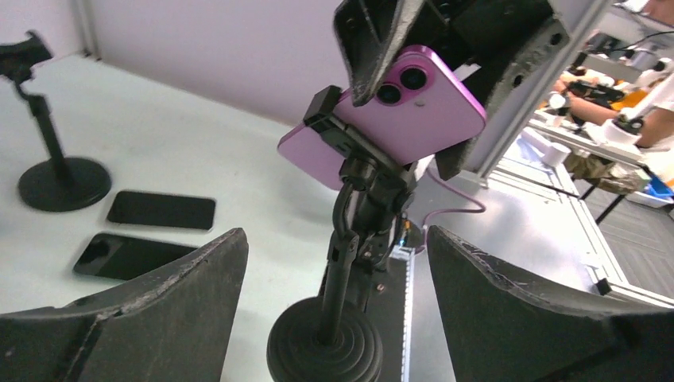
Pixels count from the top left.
Query: What is the depth value of the purple phone?
a: 41.7 cm
b: 20.2 cm
Result: b
Query: Is the purple phone positioned to the left or right of the gripper in this frame?
a: left
b: right
Result: b
